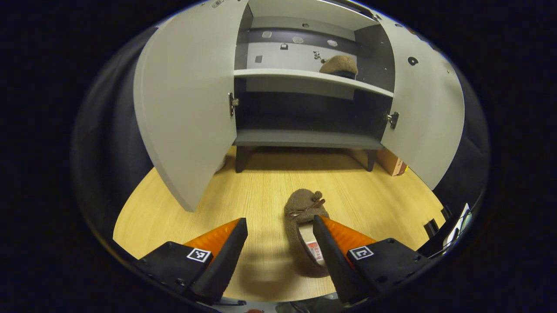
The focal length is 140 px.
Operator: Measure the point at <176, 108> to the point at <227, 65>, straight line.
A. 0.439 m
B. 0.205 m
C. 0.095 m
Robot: B
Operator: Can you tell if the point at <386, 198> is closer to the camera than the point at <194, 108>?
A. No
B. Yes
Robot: A
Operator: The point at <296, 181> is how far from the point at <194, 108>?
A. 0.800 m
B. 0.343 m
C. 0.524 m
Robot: B
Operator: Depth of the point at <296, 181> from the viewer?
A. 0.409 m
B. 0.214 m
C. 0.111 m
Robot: A
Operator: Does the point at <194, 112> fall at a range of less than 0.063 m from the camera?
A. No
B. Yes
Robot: A
